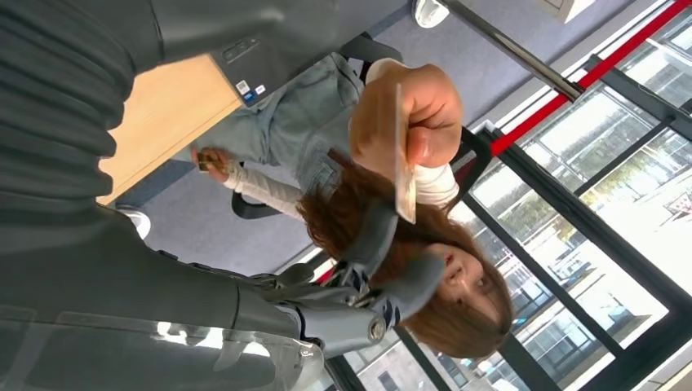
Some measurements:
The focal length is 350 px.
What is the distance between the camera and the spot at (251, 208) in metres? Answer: Around 1.02 meters.
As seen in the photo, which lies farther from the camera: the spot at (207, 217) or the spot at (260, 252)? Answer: The spot at (260, 252).
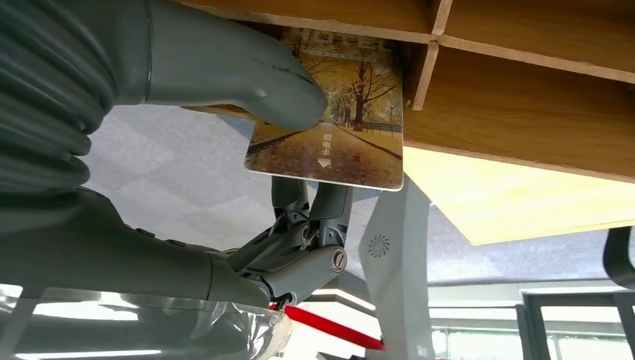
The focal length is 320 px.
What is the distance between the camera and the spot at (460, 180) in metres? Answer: Around 0.36 meters.
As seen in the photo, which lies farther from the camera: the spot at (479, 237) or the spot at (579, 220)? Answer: The spot at (479, 237).
